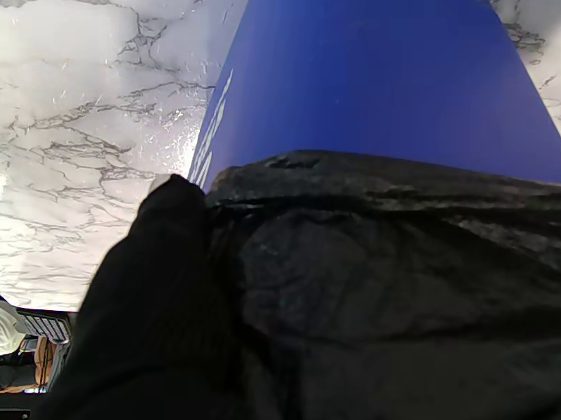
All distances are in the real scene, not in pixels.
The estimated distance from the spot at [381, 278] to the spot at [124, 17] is 24.8 cm.
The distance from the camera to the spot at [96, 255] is 60.7 cm.
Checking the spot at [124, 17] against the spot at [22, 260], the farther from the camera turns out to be the spot at [22, 260].
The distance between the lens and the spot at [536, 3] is 23.7 cm.
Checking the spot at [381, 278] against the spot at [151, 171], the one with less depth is the spot at [381, 278].
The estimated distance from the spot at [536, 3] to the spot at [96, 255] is 61.6 cm.
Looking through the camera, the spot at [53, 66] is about 28.9 cm away.
